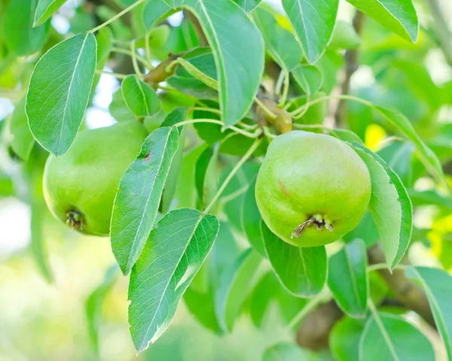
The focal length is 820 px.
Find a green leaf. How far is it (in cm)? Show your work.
Location: (142, 196)
Opposite edges: (119, 265), (164, 127)
Apparent span = sqrt((164 - 119)**2 + (265 - 127)**2) = 145 px
True span ~ 6.7 cm
Depth = focal length * true span / apparent span = 820 * 6.7 / 145 = 37.9 cm
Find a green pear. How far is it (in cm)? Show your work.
Location: (92, 176)
Opposite edges: (62, 219), (129, 120)
Apparent span = sqrt((129 - 62)**2 + (219 - 120)**2) = 120 px
True span ~ 6.2 cm
Depth = focal length * true span / apparent span = 820 * 6.2 / 120 = 42.4 cm
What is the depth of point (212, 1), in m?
0.378
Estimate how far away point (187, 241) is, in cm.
39.8
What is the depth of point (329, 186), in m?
0.372
